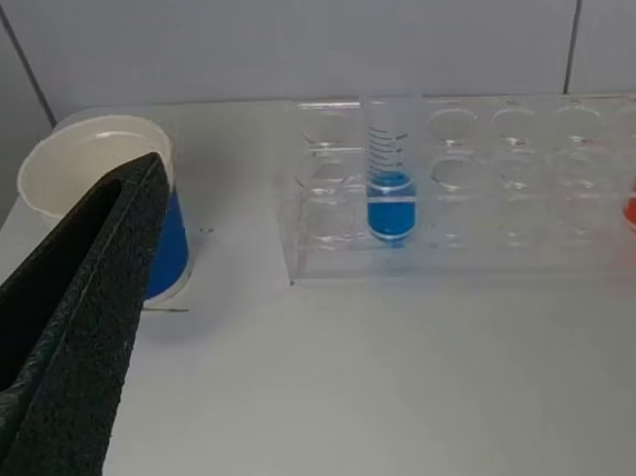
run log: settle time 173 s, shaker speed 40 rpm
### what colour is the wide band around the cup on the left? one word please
blue

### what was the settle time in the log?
the settle time was 173 s.

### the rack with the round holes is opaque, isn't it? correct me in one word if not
transparent

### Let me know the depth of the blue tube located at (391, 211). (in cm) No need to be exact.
roughly 40 cm

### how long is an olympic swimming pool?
50 metres

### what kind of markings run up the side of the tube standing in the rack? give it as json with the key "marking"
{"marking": "short horizontal lines"}

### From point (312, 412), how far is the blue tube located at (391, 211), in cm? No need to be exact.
roughly 12 cm

